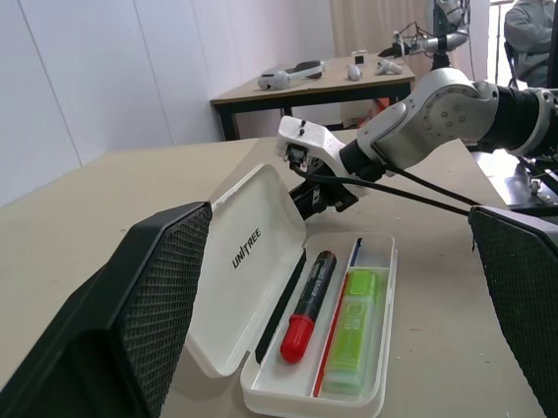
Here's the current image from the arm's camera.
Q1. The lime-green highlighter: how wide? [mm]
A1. 22 mm.

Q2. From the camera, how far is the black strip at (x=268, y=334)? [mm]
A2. 270 mm.

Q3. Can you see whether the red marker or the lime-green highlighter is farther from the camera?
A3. The red marker.

